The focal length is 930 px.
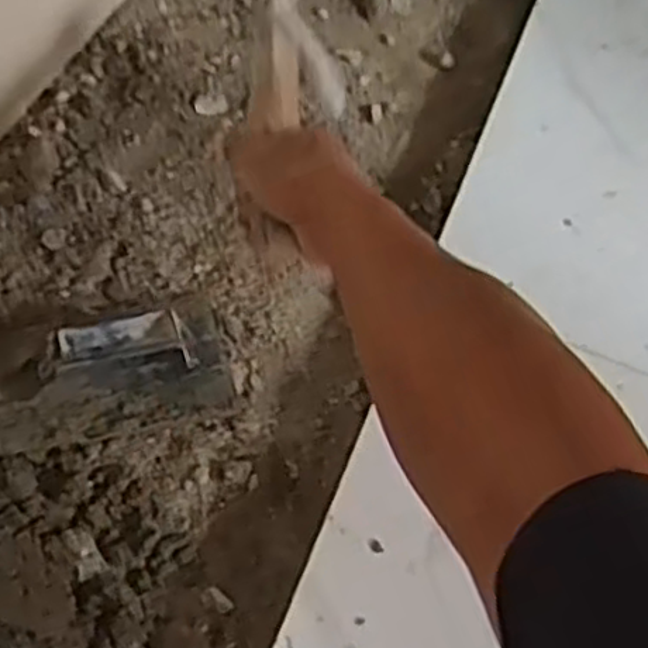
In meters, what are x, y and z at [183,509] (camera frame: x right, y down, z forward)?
(-0.105, 0.138, 0.679)

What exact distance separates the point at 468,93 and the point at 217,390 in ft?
1.300

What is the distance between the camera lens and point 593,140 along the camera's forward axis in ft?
2.812

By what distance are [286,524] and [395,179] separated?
0.349 meters

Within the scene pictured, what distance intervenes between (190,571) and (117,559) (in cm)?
5.3

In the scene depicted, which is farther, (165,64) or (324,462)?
(165,64)

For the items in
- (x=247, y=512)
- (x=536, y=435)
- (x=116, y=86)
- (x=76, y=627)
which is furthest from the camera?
(x=116, y=86)

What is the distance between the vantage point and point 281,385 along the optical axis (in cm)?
73.3

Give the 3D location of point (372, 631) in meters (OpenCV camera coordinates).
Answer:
(0.032, 0.203, 0.604)

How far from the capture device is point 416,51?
947 mm

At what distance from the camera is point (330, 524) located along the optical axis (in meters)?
0.636

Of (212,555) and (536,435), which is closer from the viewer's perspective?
(536,435)

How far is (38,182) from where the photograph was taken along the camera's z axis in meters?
0.791

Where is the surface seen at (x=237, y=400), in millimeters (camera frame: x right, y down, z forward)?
(-68, 60, 717)

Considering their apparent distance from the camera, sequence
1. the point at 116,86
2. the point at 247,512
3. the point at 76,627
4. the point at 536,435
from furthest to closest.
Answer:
the point at 116,86 > the point at 247,512 > the point at 76,627 > the point at 536,435

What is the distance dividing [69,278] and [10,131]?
0.548ft

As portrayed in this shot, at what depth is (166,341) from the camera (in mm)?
687

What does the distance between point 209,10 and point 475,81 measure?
0.275 meters

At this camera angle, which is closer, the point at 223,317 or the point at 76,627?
the point at 76,627

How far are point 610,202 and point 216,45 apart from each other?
1.314ft

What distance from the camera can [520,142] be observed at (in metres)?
0.834

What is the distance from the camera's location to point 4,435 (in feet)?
2.141

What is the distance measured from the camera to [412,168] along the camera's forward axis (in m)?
0.863
